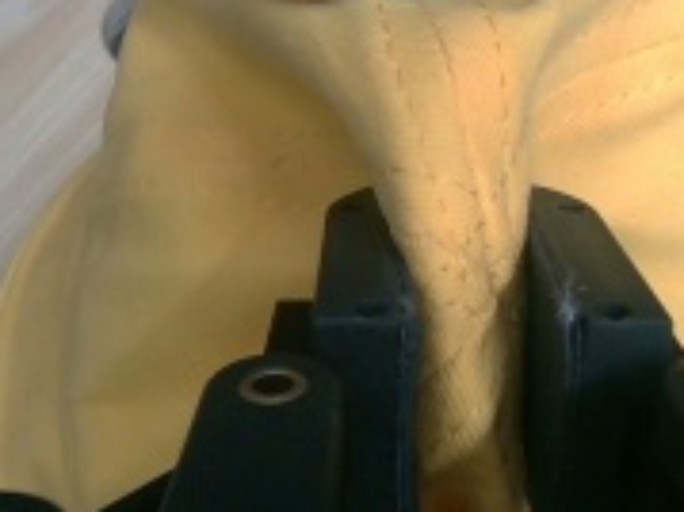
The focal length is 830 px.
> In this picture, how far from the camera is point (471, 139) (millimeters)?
About 90 mm
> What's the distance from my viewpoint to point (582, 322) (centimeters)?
About 7.7 cm
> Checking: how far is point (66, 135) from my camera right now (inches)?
About 16.2 in
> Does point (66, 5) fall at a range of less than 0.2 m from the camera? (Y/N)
N
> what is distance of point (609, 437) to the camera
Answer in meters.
About 0.080 m
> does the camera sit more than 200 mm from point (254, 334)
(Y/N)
N
